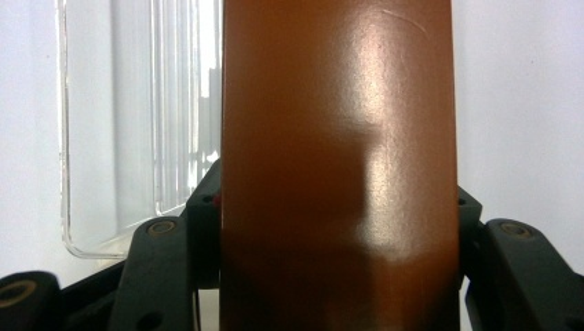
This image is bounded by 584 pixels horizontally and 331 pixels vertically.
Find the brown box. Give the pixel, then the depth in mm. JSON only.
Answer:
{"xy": [336, 159], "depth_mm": 67}

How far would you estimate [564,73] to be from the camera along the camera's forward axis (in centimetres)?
18.3

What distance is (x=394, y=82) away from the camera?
0.221 feet

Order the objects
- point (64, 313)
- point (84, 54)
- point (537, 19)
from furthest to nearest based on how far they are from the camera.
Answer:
point (84, 54), point (537, 19), point (64, 313)

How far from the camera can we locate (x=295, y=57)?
6.7 cm

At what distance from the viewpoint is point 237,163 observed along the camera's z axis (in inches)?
2.71

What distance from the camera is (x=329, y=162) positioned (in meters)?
0.067

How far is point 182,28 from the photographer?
211 mm

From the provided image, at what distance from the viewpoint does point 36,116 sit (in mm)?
227

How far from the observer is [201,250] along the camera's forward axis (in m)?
0.079

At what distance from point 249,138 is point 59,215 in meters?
0.237

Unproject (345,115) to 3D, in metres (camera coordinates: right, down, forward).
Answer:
(0.012, -0.011, 0.067)

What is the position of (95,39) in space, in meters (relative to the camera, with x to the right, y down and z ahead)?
(-0.145, -0.093, 0.219)

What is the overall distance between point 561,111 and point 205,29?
237 mm

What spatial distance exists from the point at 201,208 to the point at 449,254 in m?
0.062

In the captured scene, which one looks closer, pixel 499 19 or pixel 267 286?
pixel 267 286

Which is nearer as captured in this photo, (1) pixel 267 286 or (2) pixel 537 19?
(1) pixel 267 286
